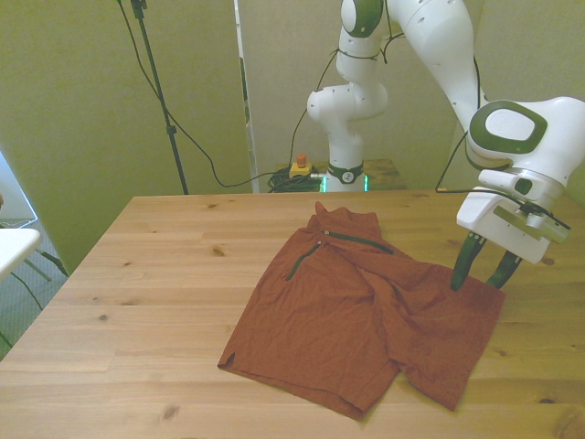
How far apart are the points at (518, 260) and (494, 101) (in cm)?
27.4
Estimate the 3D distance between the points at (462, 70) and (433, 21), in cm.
11.7
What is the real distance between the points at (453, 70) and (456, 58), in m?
0.027
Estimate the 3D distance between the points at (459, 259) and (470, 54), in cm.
39.0
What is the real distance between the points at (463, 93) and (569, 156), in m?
0.241
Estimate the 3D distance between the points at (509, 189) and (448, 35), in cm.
30.3
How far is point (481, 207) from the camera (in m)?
0.544
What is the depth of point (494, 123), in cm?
57.7
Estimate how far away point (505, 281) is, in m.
0.622
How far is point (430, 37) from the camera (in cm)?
64.6
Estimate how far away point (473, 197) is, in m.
0.565
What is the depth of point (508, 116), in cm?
56.8
